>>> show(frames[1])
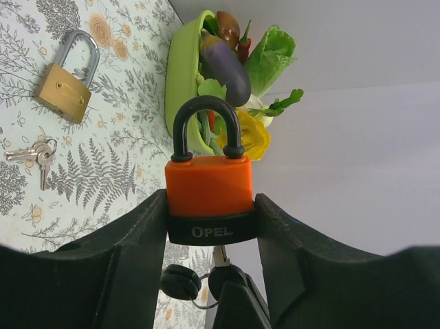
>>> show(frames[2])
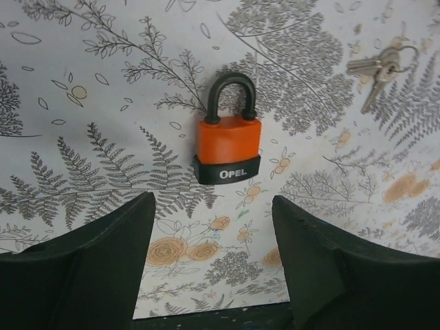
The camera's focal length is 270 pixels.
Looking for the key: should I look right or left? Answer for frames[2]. right
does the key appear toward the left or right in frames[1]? left
